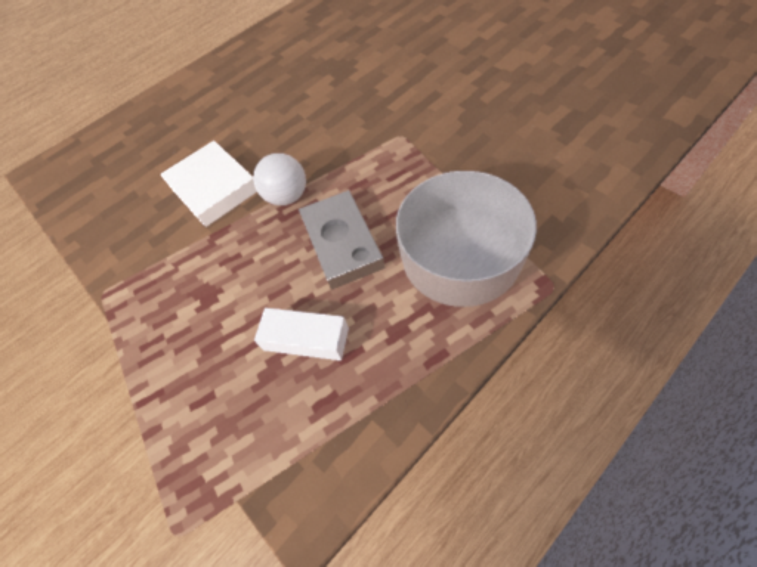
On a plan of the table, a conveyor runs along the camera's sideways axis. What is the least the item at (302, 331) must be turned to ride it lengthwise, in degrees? 10
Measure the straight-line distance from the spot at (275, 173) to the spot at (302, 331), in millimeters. 208
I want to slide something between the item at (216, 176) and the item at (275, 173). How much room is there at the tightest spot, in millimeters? 14
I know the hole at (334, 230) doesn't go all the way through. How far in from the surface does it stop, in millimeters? 10
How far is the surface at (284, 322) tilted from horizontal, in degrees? 0
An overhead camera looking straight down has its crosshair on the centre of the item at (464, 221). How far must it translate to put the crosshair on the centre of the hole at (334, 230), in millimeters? 154
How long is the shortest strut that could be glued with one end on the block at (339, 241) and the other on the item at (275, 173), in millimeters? 19
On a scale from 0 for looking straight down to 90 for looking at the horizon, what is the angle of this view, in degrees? 30
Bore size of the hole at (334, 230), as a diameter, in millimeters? 35
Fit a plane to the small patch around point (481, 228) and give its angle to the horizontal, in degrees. 0
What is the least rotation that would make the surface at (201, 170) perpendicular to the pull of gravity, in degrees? 0
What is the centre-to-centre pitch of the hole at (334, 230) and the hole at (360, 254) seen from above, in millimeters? 50
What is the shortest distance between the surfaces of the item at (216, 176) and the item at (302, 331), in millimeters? 184
